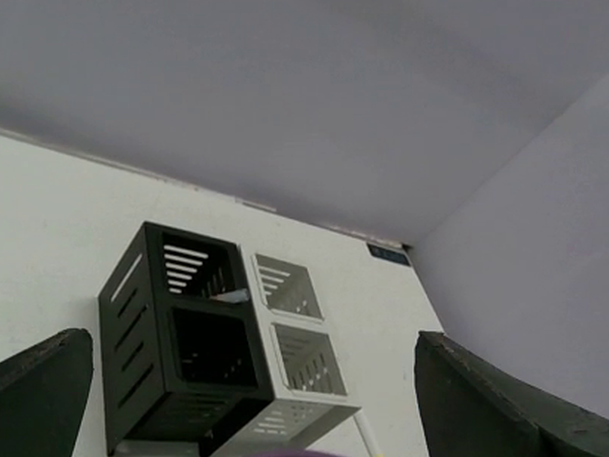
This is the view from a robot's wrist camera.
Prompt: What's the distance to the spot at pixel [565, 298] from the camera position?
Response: Depth: 36.9 in.

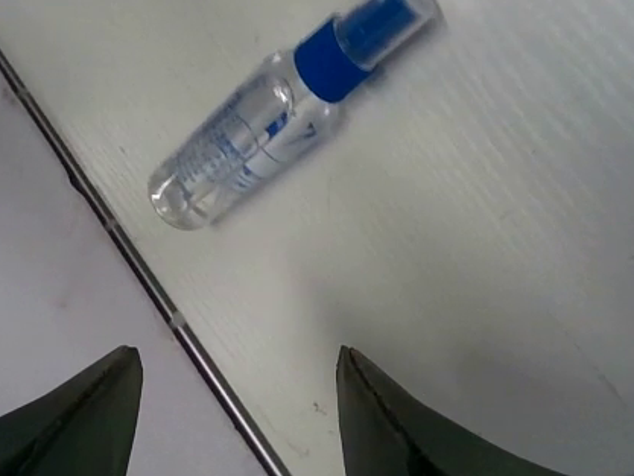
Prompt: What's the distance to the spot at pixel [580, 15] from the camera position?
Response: Depth: 6.8 in.

